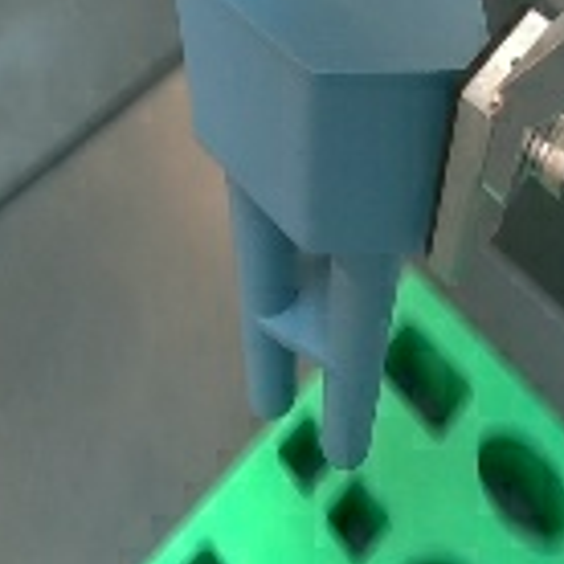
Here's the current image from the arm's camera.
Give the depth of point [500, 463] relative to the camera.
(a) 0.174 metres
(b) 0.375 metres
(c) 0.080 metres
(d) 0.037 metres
(b)
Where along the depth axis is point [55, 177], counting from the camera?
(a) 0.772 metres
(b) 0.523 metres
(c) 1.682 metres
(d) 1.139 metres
(b)
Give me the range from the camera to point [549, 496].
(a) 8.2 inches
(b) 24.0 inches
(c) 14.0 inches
(c)
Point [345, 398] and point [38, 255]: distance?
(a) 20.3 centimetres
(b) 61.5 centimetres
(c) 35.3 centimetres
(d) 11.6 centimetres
(c)
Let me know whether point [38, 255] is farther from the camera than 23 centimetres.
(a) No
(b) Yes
(b)
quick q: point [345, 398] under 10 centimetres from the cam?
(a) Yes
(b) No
(b)
